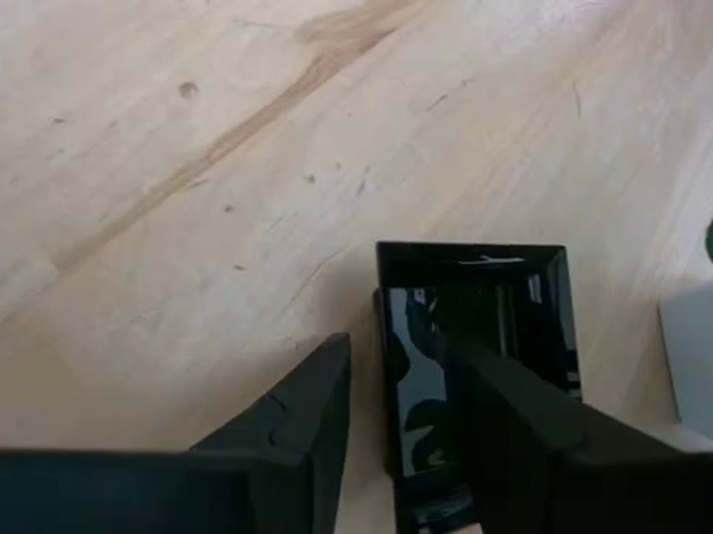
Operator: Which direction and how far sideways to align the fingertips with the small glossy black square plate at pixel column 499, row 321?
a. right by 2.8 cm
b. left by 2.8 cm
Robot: a
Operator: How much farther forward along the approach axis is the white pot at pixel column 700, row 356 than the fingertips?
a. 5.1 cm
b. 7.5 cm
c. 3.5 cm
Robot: a
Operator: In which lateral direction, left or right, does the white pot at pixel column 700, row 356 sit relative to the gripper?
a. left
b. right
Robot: b
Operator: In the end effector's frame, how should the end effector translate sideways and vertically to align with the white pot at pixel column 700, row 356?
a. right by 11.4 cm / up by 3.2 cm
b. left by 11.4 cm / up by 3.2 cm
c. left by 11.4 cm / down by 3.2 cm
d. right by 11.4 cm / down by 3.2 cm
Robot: d
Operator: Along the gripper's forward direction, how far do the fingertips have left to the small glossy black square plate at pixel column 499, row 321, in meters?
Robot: 0.012 m
